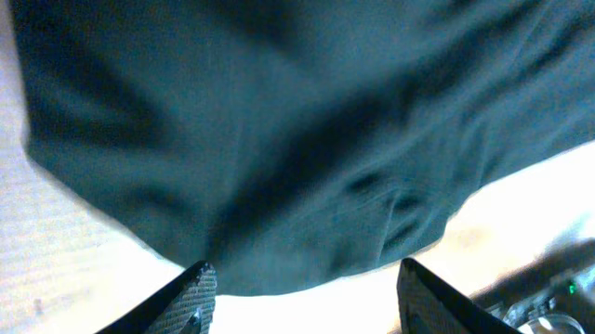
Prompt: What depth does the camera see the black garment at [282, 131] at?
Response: The distance between the lens and the black garment is 6.0 in.

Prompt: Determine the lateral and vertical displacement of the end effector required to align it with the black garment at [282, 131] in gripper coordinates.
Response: In gripper coordinates, pointing the fingers straight at the black garment at [282, 131] calls for a shift of 0.3 in left and 0.8 in up.

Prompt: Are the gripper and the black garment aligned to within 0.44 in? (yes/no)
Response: No.

